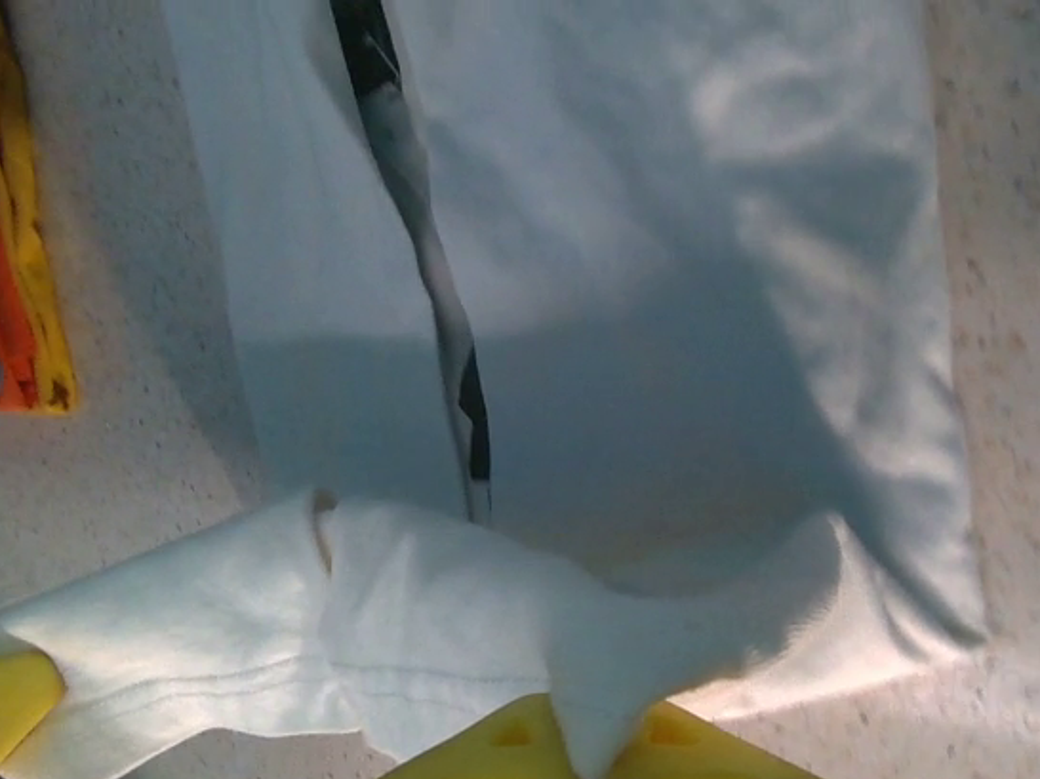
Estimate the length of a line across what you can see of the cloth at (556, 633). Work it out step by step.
True span ~ 22.2 cm
Edges: (52, 658), (887, 617)
Apparent span = sqrt((887 - 52)**2 + (658 - 617)**2) = 836 px
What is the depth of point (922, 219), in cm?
16.8
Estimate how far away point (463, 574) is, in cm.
17.4
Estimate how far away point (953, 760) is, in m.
0.19
